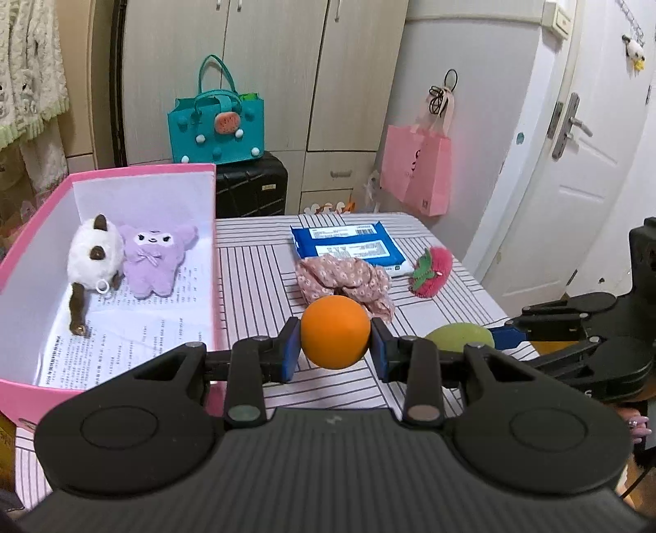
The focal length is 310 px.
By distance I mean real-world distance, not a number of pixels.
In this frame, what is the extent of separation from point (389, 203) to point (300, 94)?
587 millimetres

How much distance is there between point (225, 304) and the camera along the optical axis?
0.321 metres

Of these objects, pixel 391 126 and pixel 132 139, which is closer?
pixel 132 139

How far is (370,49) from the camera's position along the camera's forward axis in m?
1.030

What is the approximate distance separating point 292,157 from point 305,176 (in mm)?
118

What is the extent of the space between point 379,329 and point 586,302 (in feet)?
0.638

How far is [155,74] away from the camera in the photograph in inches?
30.35

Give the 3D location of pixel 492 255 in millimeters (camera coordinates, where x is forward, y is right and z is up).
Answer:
(964, 563, -6)

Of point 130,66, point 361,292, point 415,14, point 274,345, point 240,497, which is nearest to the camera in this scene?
point 240,497

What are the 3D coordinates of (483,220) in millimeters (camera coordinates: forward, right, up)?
(864, 473, 101)

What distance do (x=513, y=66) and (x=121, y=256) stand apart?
98.5 cm

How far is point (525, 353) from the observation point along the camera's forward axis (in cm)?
32.2

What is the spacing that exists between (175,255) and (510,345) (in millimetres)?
353

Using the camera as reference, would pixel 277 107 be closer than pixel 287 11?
No

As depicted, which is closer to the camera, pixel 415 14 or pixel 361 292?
pixel 361 292

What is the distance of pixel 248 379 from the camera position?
0.252 ft

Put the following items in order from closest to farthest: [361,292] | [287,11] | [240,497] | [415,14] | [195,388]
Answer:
1. [240,497]
2. [195,388]
3. [361,292]
4. [287,11]
5. [415,14]

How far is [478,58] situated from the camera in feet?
2.439

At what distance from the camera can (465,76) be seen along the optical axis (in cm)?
81.9

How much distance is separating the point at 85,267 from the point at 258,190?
0.761 metres

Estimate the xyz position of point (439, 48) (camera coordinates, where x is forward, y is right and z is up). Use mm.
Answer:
(907, 405, 764)

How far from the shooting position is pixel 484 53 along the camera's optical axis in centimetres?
71.5

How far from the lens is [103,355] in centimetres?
22.5
